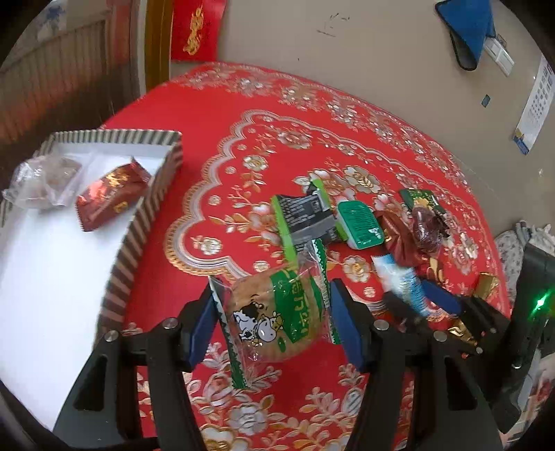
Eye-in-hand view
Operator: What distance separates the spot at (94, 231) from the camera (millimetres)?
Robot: 141 mm.
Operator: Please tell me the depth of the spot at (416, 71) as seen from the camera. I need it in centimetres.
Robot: 37.9 cm.
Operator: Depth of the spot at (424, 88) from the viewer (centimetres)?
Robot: 40.9 cm.
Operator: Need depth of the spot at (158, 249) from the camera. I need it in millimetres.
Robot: 153 mm.
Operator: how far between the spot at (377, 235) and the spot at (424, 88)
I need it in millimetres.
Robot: 585 mm.
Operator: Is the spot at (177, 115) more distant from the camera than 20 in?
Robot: No.
